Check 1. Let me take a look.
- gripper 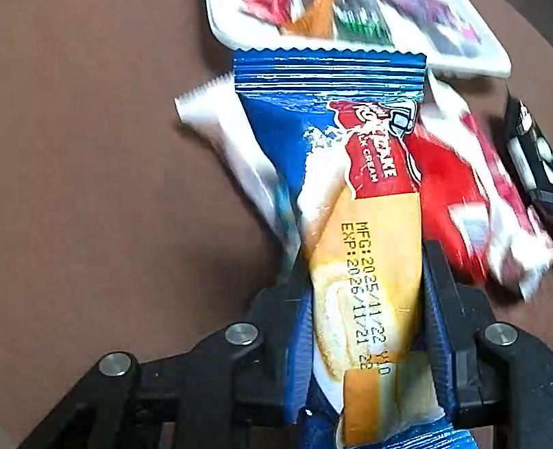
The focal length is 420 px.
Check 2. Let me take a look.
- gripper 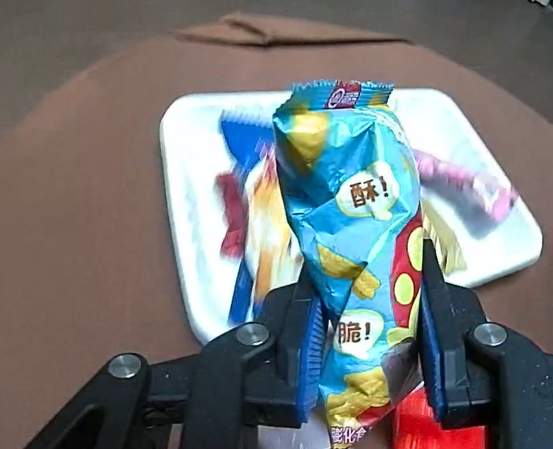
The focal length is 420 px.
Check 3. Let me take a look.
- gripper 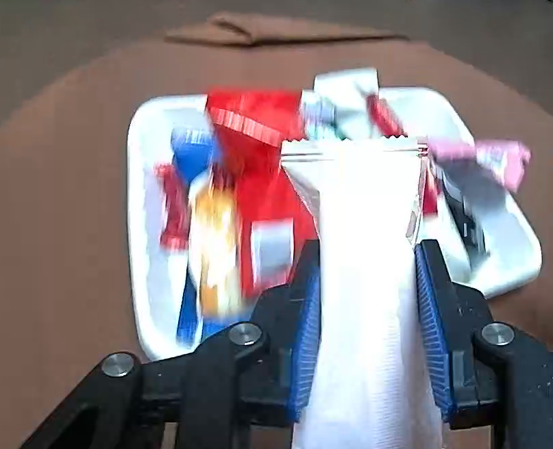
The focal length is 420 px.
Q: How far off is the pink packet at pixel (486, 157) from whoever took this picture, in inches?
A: 12.1 in
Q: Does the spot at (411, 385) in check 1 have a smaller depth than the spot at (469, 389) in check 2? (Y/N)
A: N
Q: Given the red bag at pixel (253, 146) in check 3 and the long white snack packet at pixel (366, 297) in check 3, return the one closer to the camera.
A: the long white snack packet
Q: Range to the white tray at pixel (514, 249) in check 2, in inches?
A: 12.7 in
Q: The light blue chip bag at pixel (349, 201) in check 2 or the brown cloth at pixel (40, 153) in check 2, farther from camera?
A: the brown cloth
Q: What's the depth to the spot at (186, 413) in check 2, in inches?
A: 2.6 in
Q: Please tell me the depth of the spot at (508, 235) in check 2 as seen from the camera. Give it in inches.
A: 13.1 in
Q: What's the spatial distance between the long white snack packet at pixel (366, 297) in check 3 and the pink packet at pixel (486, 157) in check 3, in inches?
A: 10.1 in
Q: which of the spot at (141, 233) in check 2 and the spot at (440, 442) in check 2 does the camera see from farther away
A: the spot at (141, 233) in check 2
